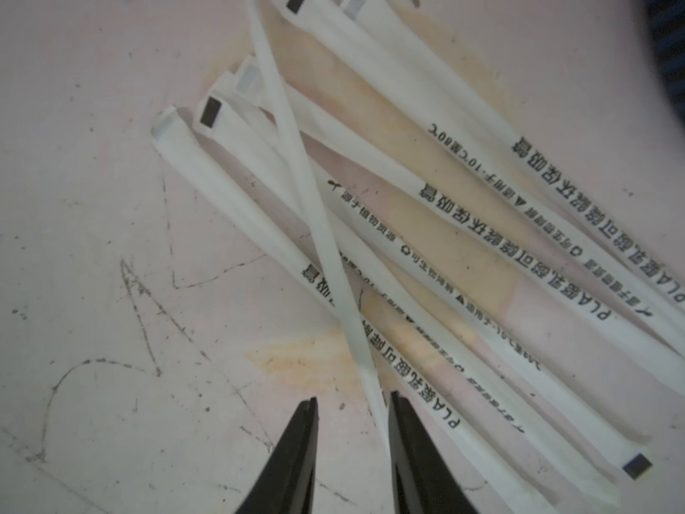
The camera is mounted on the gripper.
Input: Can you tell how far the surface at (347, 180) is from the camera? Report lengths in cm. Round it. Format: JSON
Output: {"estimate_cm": 12}
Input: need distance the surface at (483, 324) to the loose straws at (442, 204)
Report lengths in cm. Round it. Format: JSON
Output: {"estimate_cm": 5}
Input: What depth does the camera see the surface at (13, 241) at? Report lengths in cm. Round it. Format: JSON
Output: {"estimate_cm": 13}
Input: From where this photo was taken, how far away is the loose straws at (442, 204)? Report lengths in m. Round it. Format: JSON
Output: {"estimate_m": 0.12}
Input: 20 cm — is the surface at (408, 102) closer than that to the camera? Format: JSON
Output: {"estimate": true}
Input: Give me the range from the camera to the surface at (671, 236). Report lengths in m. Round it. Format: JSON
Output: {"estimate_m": 0.11}
